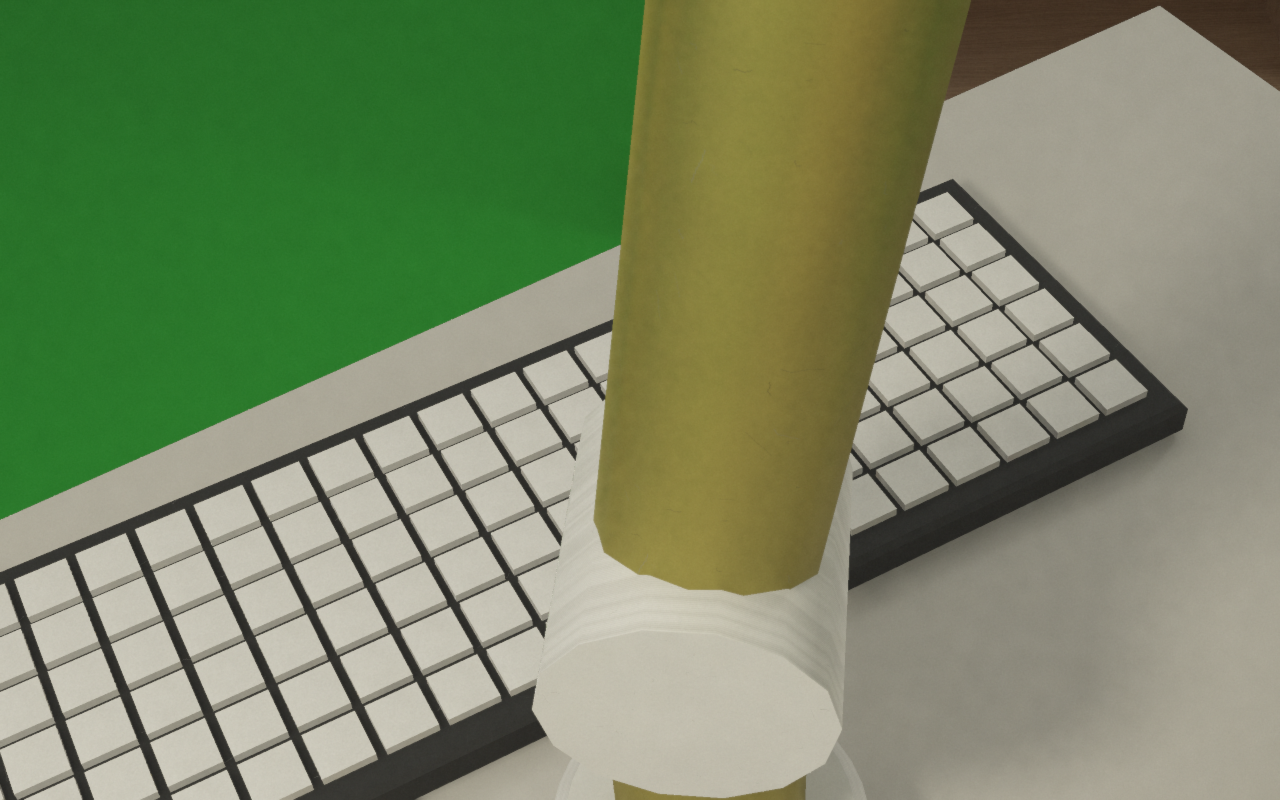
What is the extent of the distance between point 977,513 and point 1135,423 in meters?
0.06

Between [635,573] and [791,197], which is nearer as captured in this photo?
[791,197]

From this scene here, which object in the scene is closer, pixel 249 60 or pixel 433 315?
pixel 433 315

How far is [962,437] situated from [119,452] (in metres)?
1.21

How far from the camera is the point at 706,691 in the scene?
0.35 metres

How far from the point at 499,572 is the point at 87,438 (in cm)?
119.5

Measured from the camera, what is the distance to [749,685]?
34.6 cm

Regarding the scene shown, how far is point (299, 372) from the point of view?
1.67 m

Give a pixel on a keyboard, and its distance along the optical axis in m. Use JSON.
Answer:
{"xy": [448, 538], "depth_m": 0.540}

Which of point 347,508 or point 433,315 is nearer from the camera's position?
point 347,508

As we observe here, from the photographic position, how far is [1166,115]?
0.68 m

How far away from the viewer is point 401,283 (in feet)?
5.73

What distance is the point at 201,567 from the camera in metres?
0.54

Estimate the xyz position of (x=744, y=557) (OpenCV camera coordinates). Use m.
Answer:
(0.020, 0.030, 0.333)

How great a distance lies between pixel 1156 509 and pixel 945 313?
95mm

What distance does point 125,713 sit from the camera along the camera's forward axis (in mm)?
503

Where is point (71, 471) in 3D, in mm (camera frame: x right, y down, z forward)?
(-514, 65, 1605)

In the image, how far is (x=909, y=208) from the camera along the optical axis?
28.1 cm
